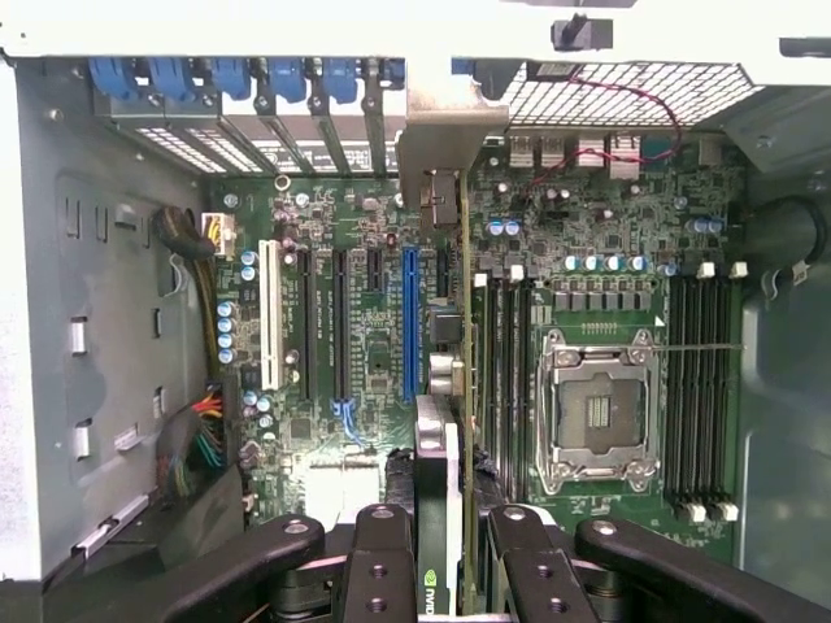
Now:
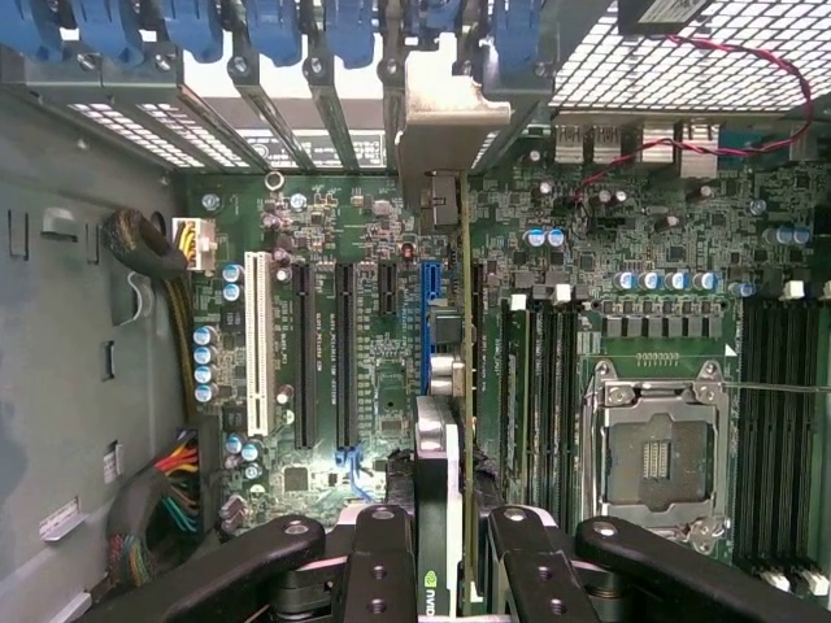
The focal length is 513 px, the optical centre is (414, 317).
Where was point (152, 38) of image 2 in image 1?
[200, 83]
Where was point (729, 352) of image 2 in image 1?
[658, 322]
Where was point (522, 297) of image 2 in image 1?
[483, 276]
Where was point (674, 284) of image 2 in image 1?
[611, 266]
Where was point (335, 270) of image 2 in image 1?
[332, 255]
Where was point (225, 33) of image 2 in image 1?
[252, 80]
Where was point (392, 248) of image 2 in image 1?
[379, 237]
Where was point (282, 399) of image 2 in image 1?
[289, 360]
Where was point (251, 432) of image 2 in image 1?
[264, 387]
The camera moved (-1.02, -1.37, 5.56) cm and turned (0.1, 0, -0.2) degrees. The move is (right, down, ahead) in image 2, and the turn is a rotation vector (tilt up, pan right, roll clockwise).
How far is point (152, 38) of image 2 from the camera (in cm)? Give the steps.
In image 1: (200, 83)
Lens distortion: small
Without the rotation = (200, 83) rotated by (-0.1, 0, 0.2) degrees = (201, 83)
Parallax in x = 201 − 152 = 49 px
Pixels from centre = 201 − 414 = -213 px
Depth = (focal length × move right − pixels from centre × move ahead) / parallax = (513 × (-1.02) − (-213) × 5.56) / 49 = (-523.26 − (-1184.28)) / 49 = 661.02 / 49 = 13.5 cm
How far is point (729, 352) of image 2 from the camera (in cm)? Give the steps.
In image 1: (658, 322)
Lens distortion: small
Without the rotation = (658, 322) rotated by (-0.1, 0, 0.2) degrees = (658, 324)
Parallax in x = 658 − 729 = -71 px
Pixels from centre = 658 − 414 = 244 px
Depth = (focal length × move right − pixels from centre × move ahead) / parallax = (513 × (-1.02) − 244 × 5.56) / (-71) = (-523.26 − 1356.64) / (-71) = -1879.9 / (-71) = 26.5 cm
